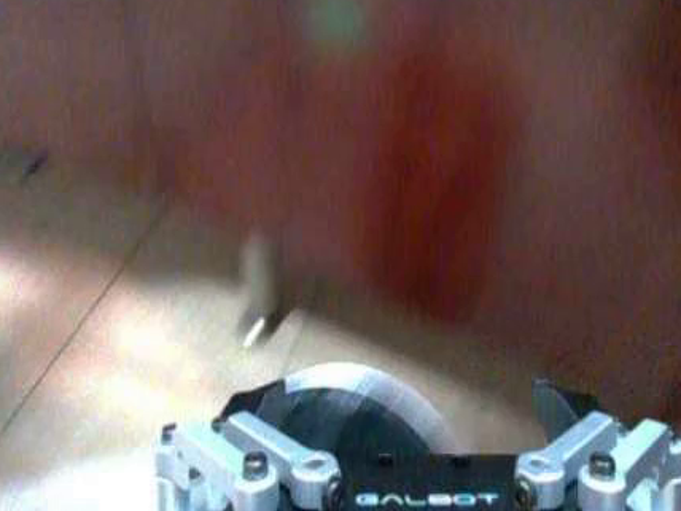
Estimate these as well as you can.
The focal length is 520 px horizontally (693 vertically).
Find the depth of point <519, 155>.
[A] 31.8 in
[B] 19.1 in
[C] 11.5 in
[B]
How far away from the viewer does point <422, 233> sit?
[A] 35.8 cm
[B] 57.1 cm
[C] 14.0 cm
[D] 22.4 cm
[B]
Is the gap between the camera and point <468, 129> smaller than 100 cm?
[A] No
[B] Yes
[B]
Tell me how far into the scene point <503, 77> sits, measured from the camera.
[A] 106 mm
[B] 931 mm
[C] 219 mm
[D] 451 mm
[D]
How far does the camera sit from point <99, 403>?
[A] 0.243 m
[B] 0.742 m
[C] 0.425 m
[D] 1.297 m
[B]
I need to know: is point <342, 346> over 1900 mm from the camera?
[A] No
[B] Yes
[A]
